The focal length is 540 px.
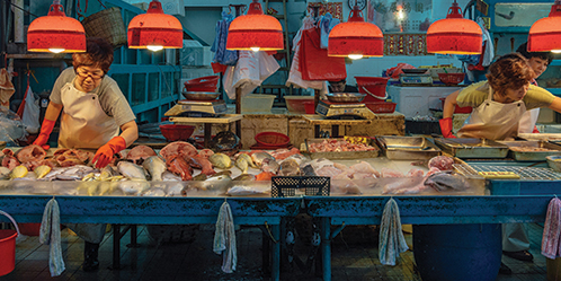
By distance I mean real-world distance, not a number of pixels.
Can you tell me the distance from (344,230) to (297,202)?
1746mm

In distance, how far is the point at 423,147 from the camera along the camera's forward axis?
4.85 m

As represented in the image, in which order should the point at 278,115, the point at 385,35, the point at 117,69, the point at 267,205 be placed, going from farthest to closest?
the point at 385,35 > the point at 117,69 > the point at 278,115 > the point at 267,205

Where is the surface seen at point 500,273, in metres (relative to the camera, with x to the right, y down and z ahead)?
(1.78, 1.08, 4.34)

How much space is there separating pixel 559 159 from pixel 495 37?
5.76 metres

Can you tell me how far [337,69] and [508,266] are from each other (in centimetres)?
335

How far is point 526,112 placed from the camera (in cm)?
535

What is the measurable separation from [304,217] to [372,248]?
73 cm

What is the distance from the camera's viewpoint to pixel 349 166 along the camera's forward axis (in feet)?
14.8

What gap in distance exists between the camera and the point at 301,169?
4.09 m

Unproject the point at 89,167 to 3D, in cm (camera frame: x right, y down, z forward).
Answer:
(-147, 21, 418)

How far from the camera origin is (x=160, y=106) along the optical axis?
1141 cm

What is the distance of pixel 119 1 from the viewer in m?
8.89

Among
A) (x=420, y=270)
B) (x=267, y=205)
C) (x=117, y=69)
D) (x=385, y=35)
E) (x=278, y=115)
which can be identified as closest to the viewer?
(x=267, y=205)

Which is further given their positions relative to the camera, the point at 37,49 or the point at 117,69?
the point at 117,69

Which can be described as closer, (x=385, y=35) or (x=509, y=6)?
(x=509, y=6)

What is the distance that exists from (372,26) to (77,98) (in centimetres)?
274

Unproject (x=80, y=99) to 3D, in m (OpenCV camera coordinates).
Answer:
(-1.83, -0.37, 4.98)

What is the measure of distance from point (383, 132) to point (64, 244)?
11.8ft

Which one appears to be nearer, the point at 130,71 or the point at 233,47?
the point at 233,47

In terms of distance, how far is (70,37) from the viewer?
4025 mm

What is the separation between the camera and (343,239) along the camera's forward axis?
16.9 ft

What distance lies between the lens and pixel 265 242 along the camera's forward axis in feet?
14.6
